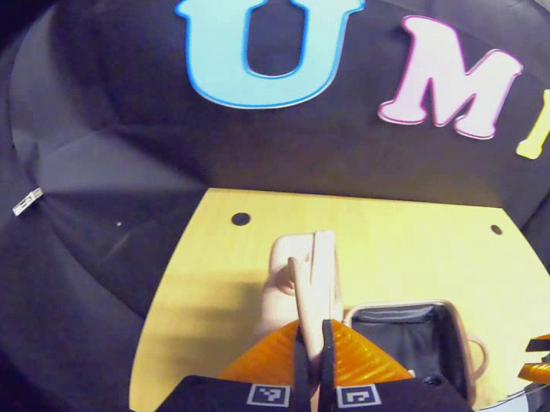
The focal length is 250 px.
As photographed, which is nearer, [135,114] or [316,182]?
[135,114]

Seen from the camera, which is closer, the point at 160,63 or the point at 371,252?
the point at 160,63

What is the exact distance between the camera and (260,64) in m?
0.385

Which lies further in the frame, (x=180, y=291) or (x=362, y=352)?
(x=180, y=291)

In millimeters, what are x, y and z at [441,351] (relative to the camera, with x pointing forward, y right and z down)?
(315, 307, 326)

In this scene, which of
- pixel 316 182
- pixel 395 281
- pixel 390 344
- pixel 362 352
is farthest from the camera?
pixel 316 182

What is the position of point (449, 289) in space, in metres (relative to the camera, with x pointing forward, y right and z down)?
(0.450, 0.413, 0.234)

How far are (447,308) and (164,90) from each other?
77.2 cm

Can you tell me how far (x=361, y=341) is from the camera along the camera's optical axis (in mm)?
100

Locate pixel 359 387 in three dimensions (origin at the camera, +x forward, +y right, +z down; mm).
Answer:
(60, 26, 73)

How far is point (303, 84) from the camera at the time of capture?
0.411m

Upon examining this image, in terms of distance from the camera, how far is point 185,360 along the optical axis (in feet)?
1.186

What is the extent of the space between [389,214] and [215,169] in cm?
52.6

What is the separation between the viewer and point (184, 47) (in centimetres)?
34.7

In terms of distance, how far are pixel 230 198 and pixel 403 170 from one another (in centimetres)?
51.9

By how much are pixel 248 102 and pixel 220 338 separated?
0.531 meters

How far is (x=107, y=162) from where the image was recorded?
546mm

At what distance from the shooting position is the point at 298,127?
0.517m

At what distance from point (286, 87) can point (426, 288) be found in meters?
0.589

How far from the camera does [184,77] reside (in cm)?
41.1

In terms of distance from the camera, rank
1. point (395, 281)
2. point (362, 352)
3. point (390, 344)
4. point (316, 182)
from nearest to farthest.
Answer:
point (362, 352) → point (390, 344) → point (395, 281) → point (316, 182)

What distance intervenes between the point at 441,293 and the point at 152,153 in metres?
0.843

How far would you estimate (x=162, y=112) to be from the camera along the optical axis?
48.5cm
